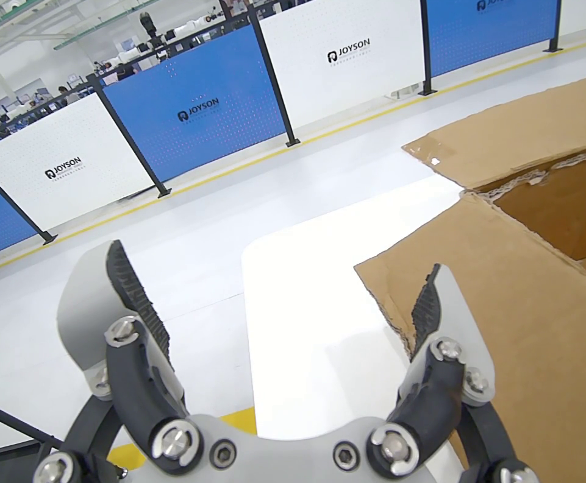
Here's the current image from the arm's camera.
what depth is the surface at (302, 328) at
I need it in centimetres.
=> I'd estimate 39.2 cm.
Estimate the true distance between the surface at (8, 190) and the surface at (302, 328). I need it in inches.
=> Straight line: 140.8 in.
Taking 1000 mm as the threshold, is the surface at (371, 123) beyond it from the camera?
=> yes
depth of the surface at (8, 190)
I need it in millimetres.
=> Roughly 2592 mm from the viewpoint.
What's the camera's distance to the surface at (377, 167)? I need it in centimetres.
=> Around 213.8 cm.
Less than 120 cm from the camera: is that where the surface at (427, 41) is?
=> no
